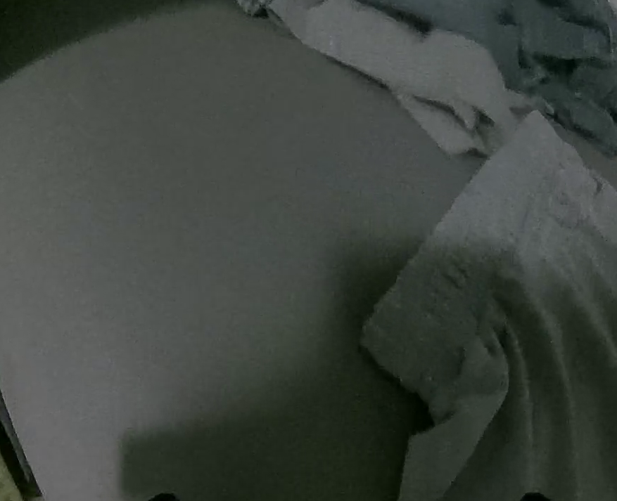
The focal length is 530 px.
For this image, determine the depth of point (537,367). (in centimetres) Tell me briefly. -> Point (537,367) lies at roughly 22.8 centimetres from the camera.
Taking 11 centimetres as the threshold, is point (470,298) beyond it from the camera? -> Yep.
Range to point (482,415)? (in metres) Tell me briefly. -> From where the picture was taken, point (482,415) is about 0.174 metres away.
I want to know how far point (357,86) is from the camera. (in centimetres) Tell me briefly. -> The distance between the lens and point (357,86) is 34.7 centimetres.
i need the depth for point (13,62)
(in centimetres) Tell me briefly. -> From where the picture was taken, point (13,62) is about 25.1 centimetres away.
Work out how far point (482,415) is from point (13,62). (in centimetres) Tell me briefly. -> The real-world distance between point (482,415) and point (13,62) is approximately 29.5 centimetres.
